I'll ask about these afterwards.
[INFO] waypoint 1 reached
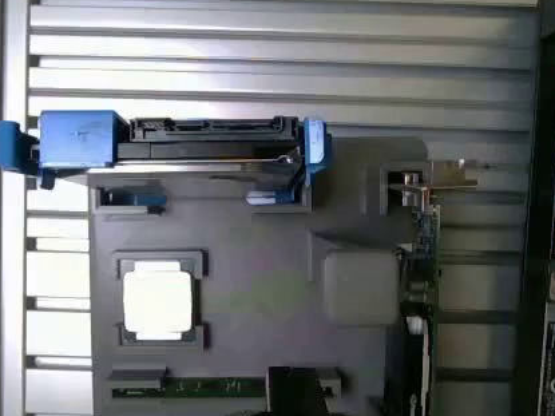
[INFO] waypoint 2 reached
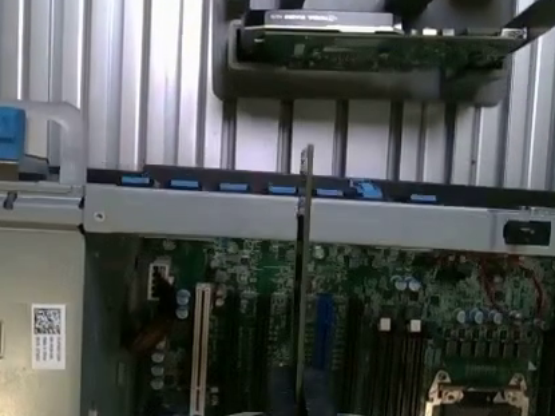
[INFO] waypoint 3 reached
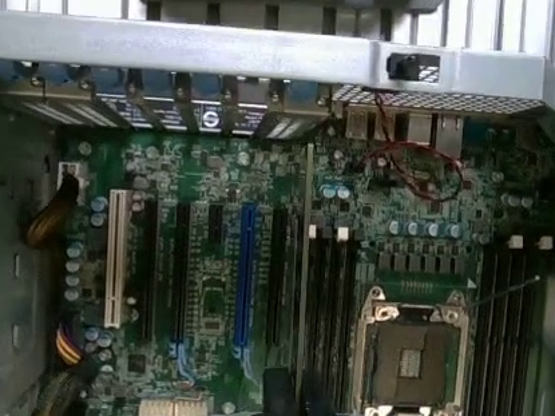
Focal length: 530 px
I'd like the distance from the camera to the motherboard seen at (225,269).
roughly 0.344 m
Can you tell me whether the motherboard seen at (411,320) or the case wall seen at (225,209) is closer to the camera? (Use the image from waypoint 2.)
the case wall
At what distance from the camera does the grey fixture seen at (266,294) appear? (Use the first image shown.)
roughly 0.336 m
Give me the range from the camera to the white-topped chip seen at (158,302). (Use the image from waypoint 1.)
roughly 0.321 m
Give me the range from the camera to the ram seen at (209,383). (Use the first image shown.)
roughly 0.329 m
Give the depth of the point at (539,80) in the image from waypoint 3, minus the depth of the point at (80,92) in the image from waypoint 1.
-0.141 m
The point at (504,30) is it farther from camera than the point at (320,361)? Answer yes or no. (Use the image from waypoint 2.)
no
